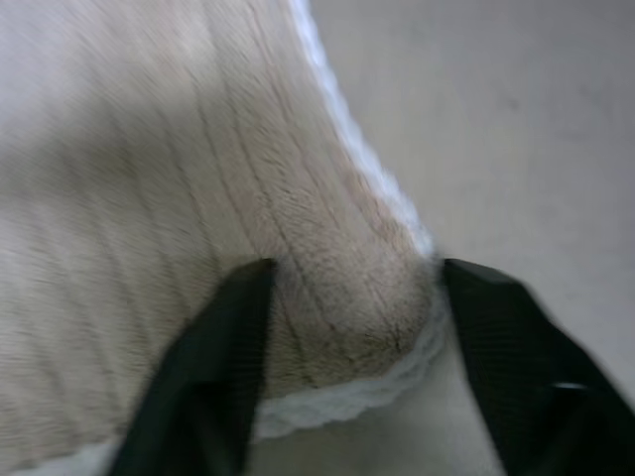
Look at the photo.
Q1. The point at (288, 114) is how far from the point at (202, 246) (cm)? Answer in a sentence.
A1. Going straight from the point at (202, 246) to the point at (288, 114) covers 4.2 cm.

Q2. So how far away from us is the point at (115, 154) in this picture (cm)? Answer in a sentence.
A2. The point at (115, 154) has a depth from the camera of 10.3 cm.

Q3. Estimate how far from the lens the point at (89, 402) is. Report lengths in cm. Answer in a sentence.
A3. In this image, the depth of the point at (89, 402) is roughly 9.1 cm.

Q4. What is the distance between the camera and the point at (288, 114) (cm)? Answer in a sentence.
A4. The camera is separated from the point at (288, 114) by 10.6 cm.

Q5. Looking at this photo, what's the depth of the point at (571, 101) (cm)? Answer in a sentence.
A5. From the viewpoint of this photo, the point at (571, 101) is 11.1 cm away.

